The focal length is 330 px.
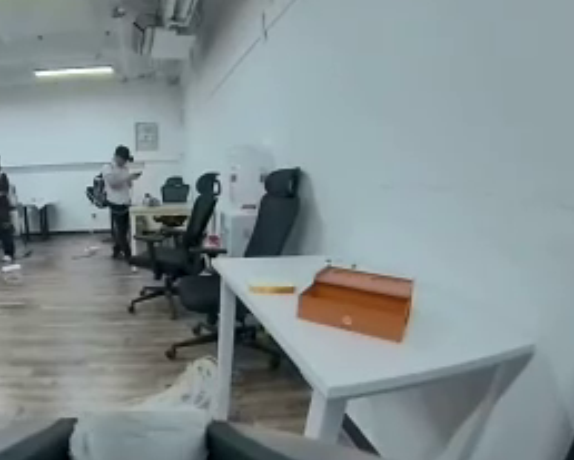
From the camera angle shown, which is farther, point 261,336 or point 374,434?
point 261,336

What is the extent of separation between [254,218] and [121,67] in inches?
174.35

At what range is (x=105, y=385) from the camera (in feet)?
4.727

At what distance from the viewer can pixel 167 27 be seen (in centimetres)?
342.4

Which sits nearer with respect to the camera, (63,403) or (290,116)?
(63,403)

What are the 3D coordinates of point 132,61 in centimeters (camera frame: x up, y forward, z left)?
(291.1, 491.1, 234.7)

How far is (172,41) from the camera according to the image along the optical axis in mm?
3760

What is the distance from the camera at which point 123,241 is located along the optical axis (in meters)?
3.959

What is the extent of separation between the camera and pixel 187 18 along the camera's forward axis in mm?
3109

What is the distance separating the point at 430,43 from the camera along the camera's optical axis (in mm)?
1085

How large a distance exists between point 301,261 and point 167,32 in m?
3.487

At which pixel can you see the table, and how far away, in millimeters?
[414,352], 687 millimeters

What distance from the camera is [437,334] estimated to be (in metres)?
0.791

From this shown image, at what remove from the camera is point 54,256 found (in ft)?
12.878

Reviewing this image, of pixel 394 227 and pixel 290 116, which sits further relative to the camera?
pixel 290 116

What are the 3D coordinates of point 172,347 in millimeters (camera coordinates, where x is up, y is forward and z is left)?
(-720, 1874, 657)

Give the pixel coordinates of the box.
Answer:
[359,303]

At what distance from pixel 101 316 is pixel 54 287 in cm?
95.8

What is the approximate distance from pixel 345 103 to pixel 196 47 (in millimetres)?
3725
